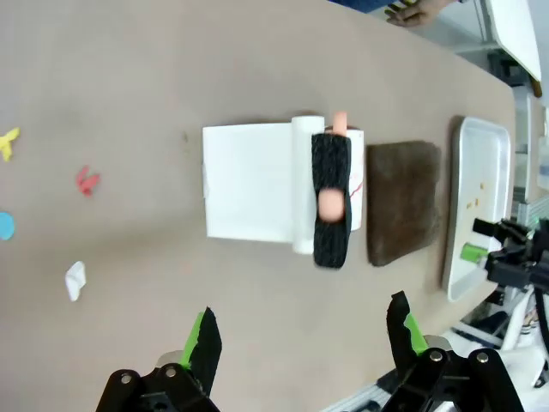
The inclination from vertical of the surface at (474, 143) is 89 degrees.
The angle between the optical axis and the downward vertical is 31 degrees.
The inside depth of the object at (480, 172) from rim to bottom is 25 millimetres.
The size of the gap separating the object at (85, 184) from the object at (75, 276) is 60 millimetres.
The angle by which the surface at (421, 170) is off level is 4 degrees.
